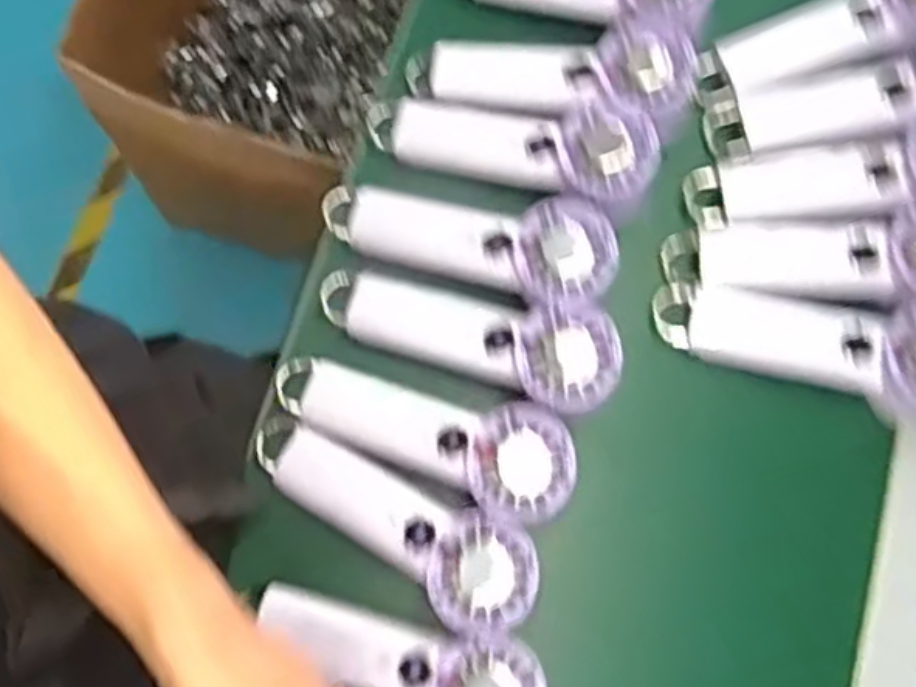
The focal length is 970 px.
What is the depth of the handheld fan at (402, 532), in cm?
59.6
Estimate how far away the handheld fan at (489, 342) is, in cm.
61.3
